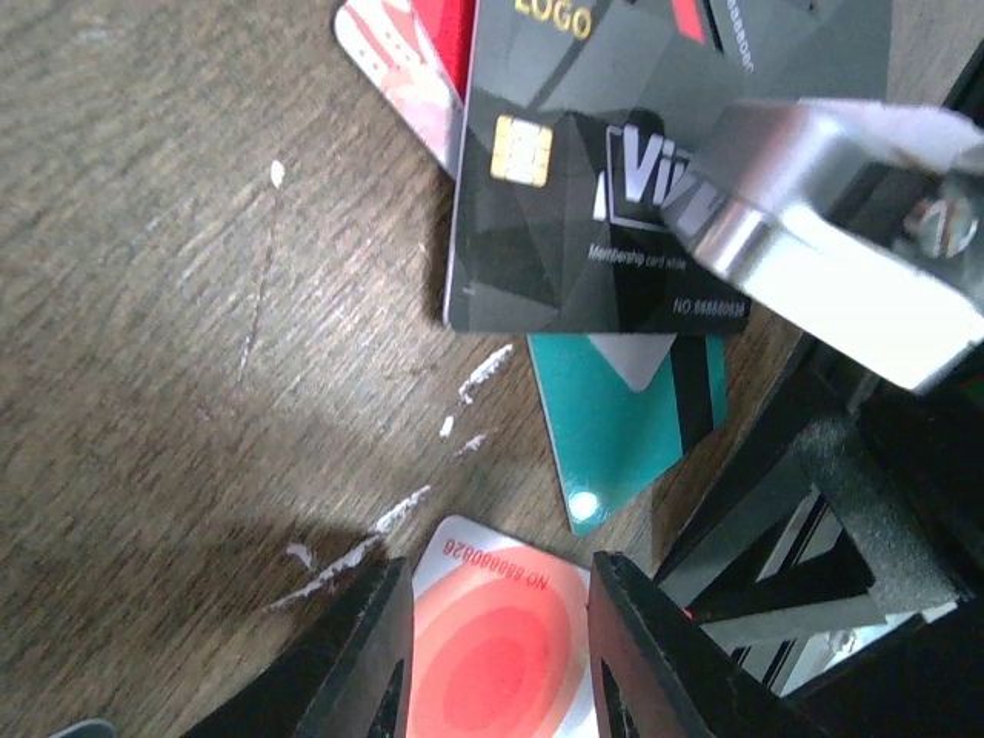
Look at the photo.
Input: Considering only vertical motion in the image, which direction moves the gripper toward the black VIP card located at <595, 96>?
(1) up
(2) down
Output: (1) up
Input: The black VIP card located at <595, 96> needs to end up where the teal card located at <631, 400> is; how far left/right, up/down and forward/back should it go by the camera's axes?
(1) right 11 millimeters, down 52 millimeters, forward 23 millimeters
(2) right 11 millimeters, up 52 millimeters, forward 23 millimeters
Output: (1) right 11 millimeters, down 52 millimeters, forward 23 millimeters
